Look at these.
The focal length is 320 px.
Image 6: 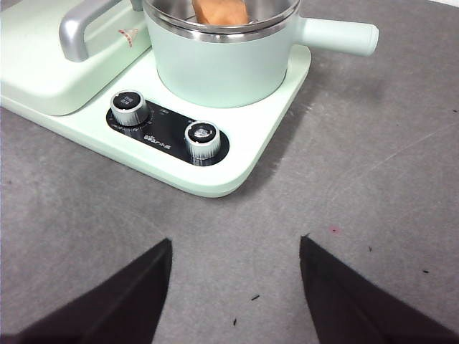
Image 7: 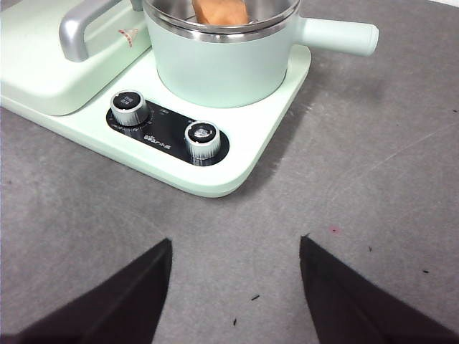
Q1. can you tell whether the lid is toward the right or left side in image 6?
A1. left

